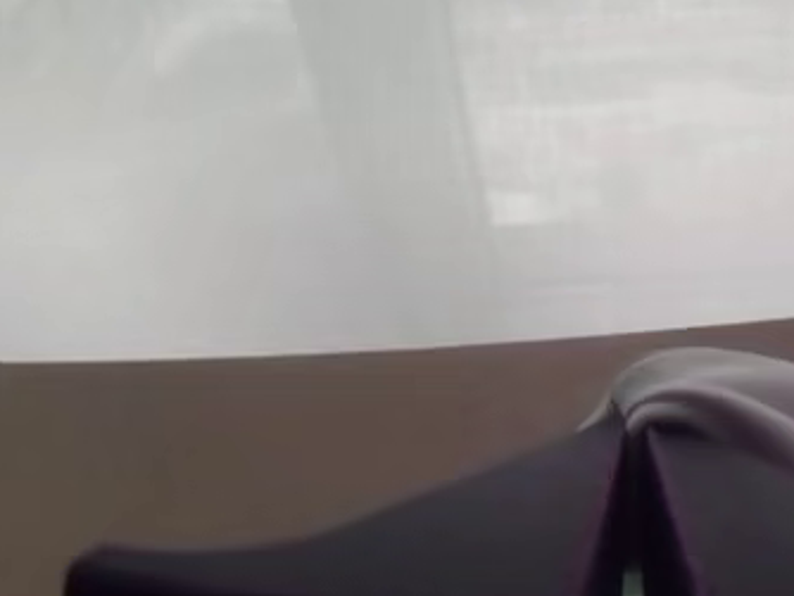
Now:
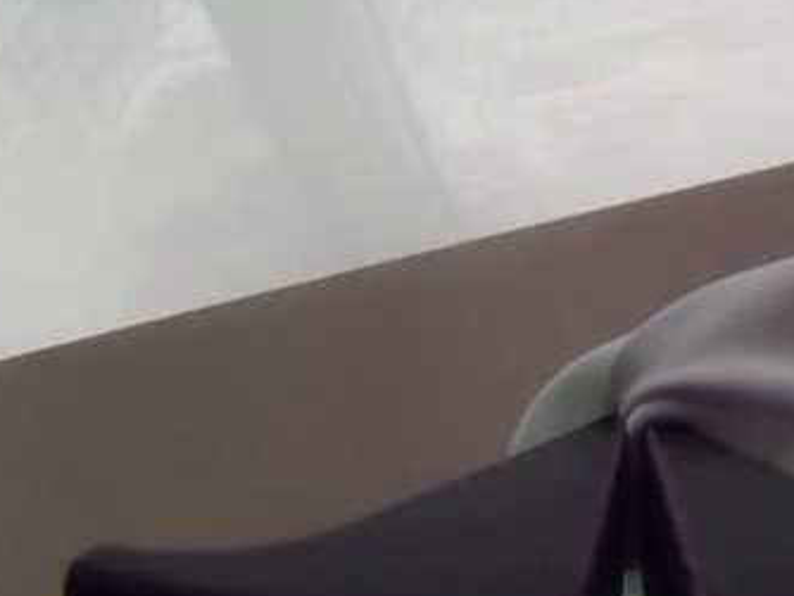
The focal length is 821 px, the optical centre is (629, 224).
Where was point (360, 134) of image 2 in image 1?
[398, 116]
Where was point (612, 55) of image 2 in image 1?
[651, 77]
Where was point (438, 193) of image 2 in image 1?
[464, 182]
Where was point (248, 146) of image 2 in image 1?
[287, 112]
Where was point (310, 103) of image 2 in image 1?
[354, 80]
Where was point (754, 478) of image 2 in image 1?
on the gripper
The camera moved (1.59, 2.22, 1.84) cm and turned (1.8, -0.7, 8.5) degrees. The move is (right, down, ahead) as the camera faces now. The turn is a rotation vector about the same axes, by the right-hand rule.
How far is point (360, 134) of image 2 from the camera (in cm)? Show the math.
In image 1: (398, 116)
Lens distortion: too large to triangulate
Depth by eye ≈ 42.9 cm
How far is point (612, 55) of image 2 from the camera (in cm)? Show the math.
In image 1: (651, 77)
Lens distortion: small
Corrected for the turn = (651, 77) rotated by (-1.8, 0.7, -8.5) degrees = (641, 101)
Parallax in y = 101 - 55 = 46 px
Pixels from centre = 101 - 224 = -123 px
Depth = (focal length * move down - pixels from centre * move ahead) / parallax = (821 * 2.22 - (-123) * 1.84) / 46 = (1822.62 - (-226.32)) / 46 = 2048.94 / 46 = 44.5 cm
